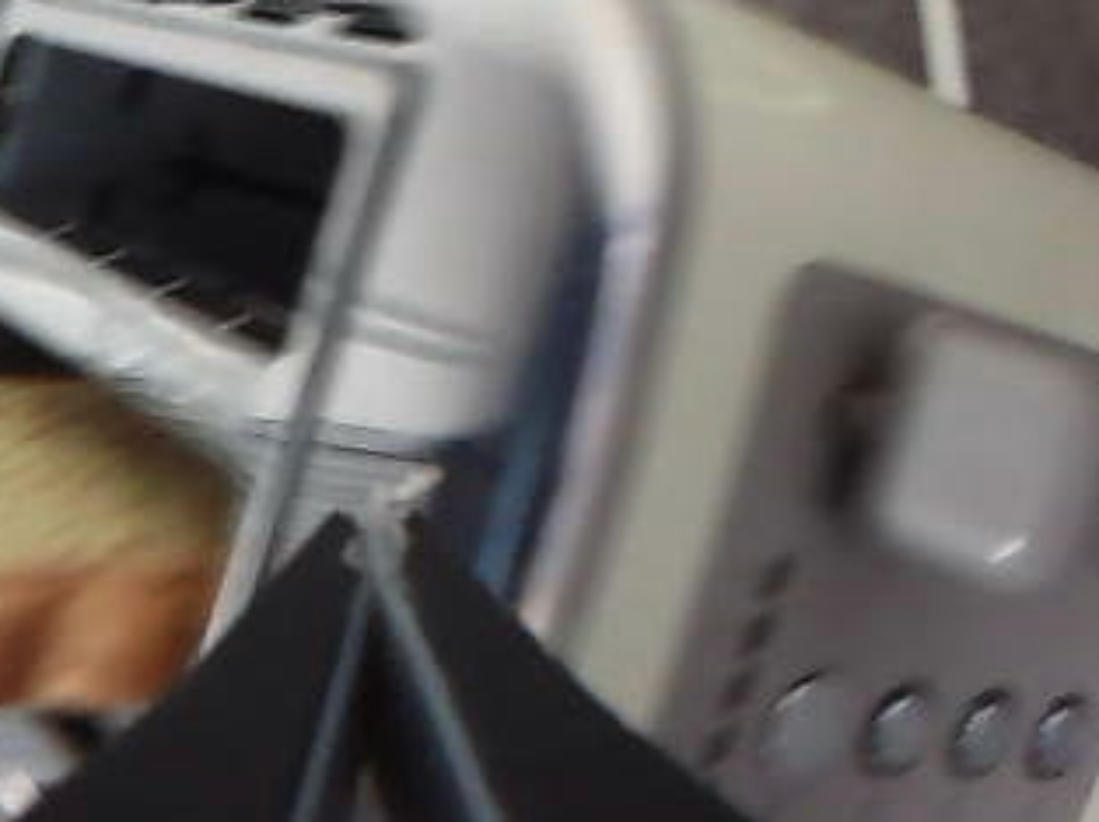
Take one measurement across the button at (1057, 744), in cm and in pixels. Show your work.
Physical size: about 1.3 cm
Endpoints: (1047, 777), (1073, 698)
Size in pixels = sqrt((1073 - 1047)^2 + (777 - 698)^2) = 83 px
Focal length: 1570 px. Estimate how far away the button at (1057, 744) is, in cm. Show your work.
Depth = focal length * physical size / size in pixels = 1570 * 1.3 / 83 = 24.6 cm
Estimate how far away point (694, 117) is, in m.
0.187
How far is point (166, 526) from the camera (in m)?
0.241
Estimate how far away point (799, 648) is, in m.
0.205
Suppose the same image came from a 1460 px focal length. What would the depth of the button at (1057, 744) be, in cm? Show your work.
Depth = focal length * physical size / size in pixels = 1460 * 1.3 / 83 = 22.9 cm
